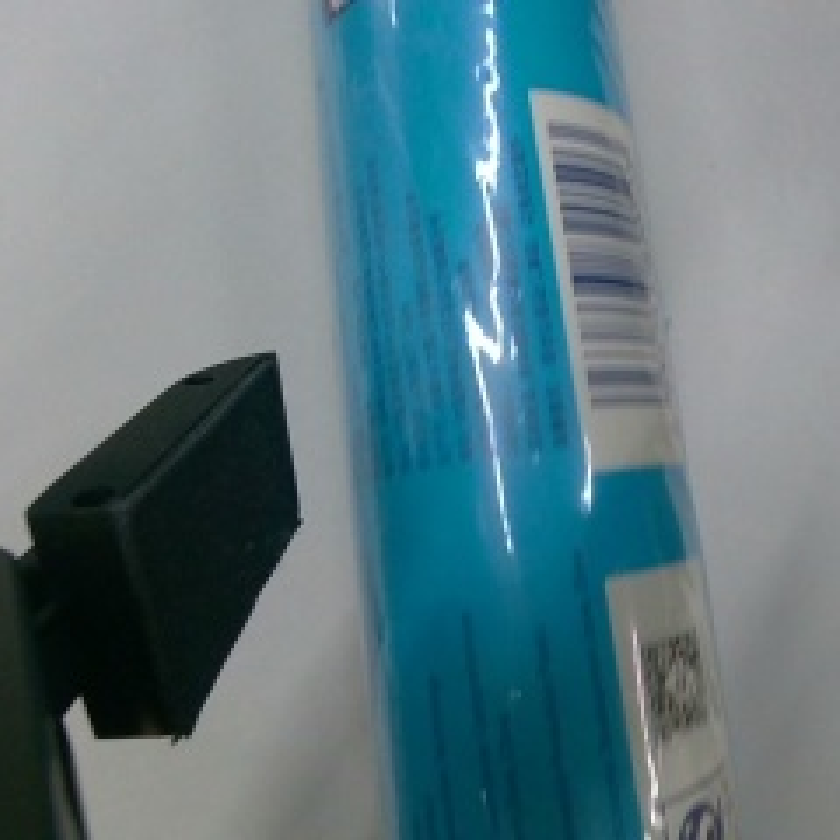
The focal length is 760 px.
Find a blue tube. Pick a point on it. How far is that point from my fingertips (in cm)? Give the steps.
Where the fingertips would meet: at (565, 387), depth ≈ 10.8 cm
Blue tube: at (509, 421), depth ≈ 11.0 cm
Ahead = object depth - fingertip depth = 11.0 - 10.8 = 0.2 cm
Right of the fingertips ≈ -0.8 cm
Down from the fingertips ≈ 0.5 cm
Straight-line distance = sqrt(ahead^2 + right^2 + down^2) = sqrt(0.2^2 + (-0.8)^2 + 0.5^2) = 1.0 cm
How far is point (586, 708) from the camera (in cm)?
10.5
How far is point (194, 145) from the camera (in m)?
0.176
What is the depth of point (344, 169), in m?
0.129
